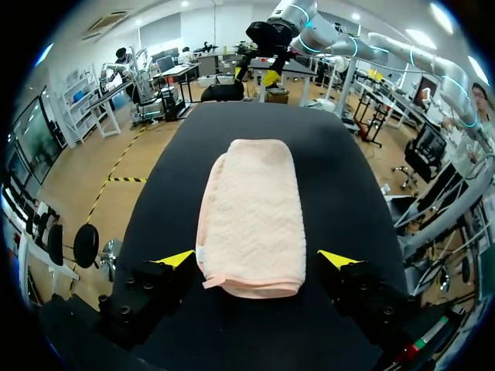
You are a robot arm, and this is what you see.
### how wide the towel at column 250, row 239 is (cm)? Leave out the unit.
20.5

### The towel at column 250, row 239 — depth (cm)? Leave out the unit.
27.6

